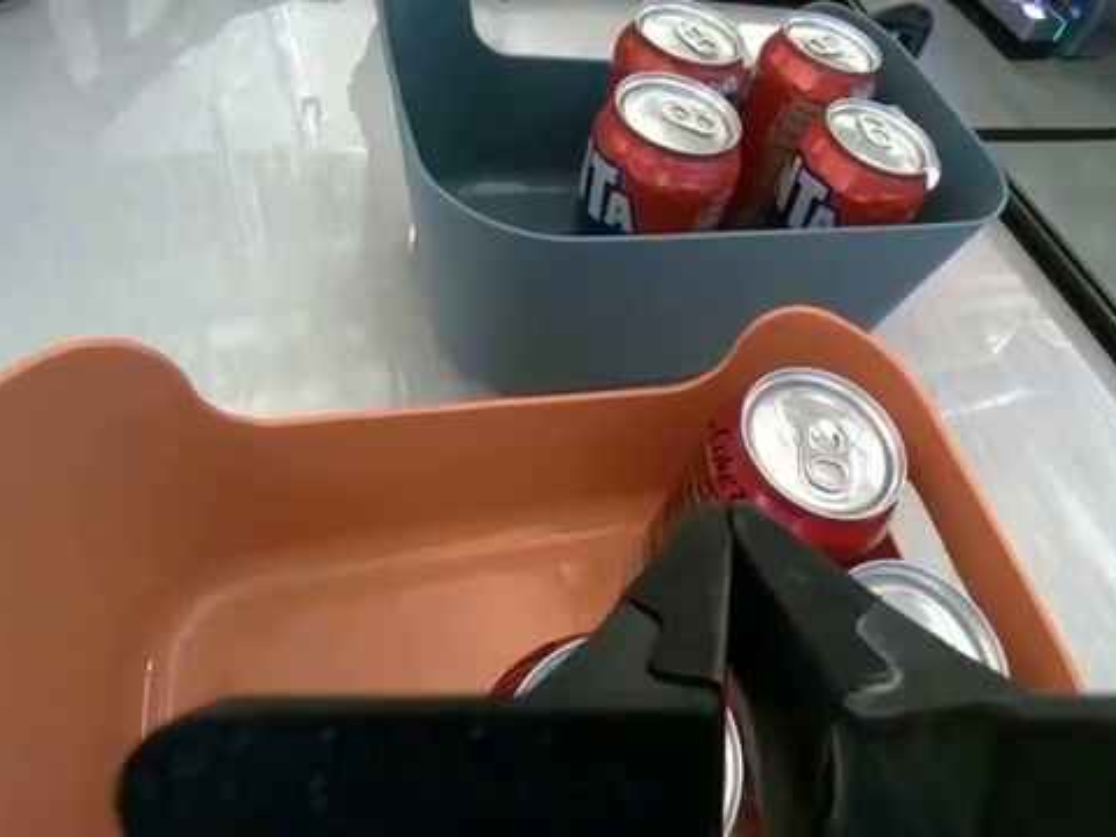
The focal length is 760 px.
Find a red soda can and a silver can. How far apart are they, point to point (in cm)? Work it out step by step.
Red soda can: at (659, 173), depth ~ 30.2 cm
Silver can: at (912, 589), depth ~ 21.3 cm
Difference in the image plane ~ 16.3 cm
Depth difference = 30.2 - 21.3 = 8.9 cm
Total distance = sqrt(difference in the image plane**2 + depth difference**2) = sqrt(16.3**2 + 8.9**2) = 18.6 cm
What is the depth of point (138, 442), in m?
0.22
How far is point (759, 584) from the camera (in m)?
0.08
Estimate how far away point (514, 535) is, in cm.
32.3
